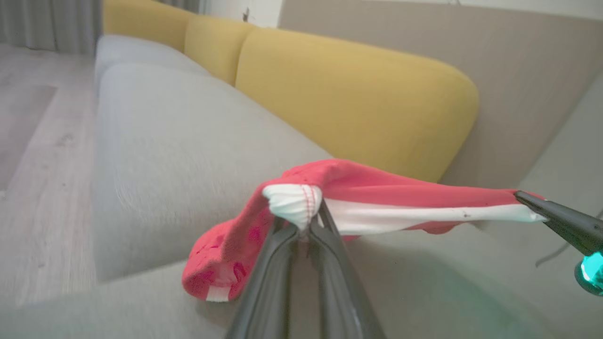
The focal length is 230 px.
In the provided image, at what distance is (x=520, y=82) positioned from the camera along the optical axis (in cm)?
62.3

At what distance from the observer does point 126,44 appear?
139.9 centimetres

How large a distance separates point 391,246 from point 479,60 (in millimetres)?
726

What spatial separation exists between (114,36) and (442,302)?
2.46m

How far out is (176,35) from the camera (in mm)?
2029

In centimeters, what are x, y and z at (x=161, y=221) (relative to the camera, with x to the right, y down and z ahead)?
(-20.4, 6.1, 33.1)

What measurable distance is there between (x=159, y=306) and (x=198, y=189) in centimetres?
22.2

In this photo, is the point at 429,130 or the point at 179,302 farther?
the point at 429,130

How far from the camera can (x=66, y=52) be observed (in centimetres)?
226.8

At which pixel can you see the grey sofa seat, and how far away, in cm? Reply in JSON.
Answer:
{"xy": [179, 156], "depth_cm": 42.8}

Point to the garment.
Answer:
(376,181)

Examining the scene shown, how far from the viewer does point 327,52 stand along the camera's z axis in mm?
803

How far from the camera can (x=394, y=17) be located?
0.89 metres

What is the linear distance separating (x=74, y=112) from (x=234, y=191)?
4.689ft

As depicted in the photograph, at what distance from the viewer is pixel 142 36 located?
191.9cm

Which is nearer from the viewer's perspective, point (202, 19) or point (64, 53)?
point (202, 19)

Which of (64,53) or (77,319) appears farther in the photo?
(64,53)

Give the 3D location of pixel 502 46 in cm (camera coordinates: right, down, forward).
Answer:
(58.9, -39.2, 64.5)

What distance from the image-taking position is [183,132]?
1.655 feet
